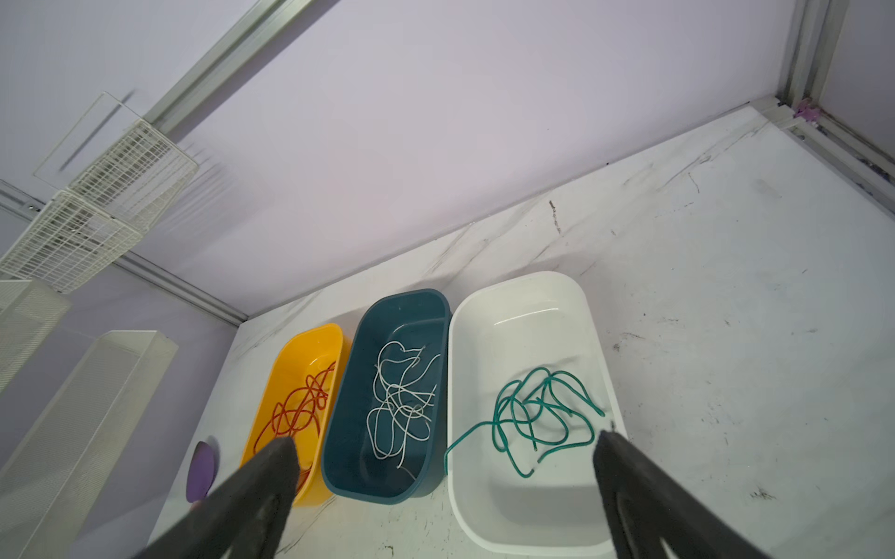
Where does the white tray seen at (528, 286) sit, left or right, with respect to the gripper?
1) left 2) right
2)
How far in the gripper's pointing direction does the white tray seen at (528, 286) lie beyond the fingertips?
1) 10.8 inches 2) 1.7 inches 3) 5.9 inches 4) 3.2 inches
1)
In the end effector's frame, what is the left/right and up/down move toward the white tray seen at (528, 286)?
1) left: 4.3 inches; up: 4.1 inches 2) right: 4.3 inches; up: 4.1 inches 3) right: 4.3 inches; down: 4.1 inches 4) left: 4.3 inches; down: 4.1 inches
3)
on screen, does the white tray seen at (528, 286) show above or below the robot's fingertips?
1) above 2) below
1)
